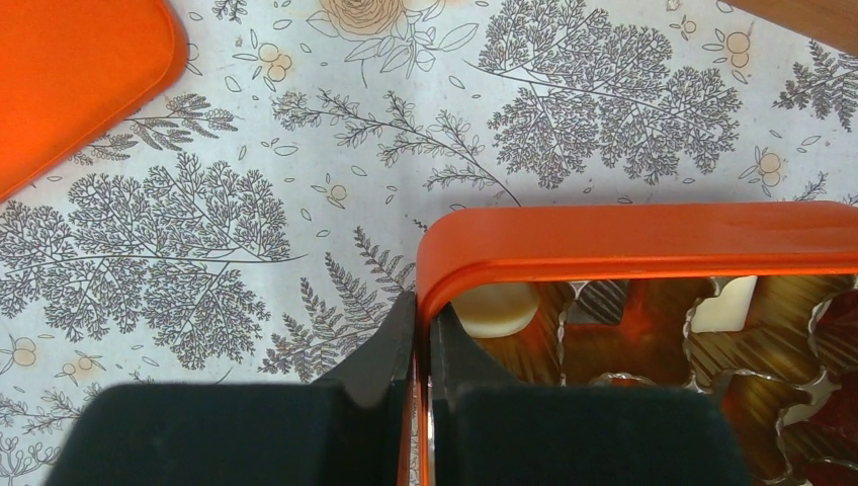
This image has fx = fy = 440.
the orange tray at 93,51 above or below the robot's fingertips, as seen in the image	Above
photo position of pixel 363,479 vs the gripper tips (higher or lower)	Lower
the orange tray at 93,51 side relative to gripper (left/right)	Left
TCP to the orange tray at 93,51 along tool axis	11.3 centimetres
